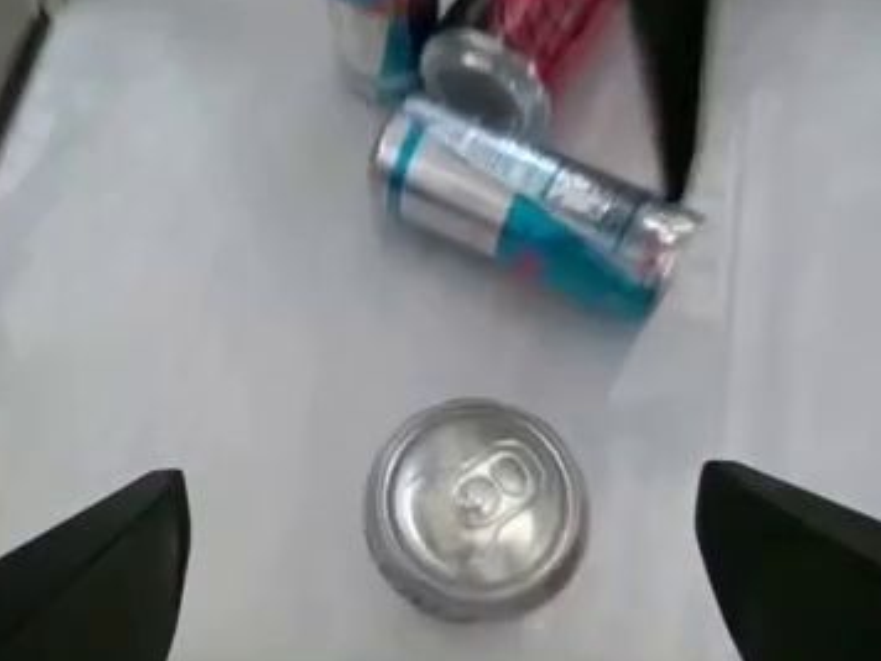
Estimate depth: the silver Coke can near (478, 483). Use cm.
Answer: 22.4 cm
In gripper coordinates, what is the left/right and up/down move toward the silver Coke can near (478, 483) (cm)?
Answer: Right: 2.2 cm, down: 5.0 cm
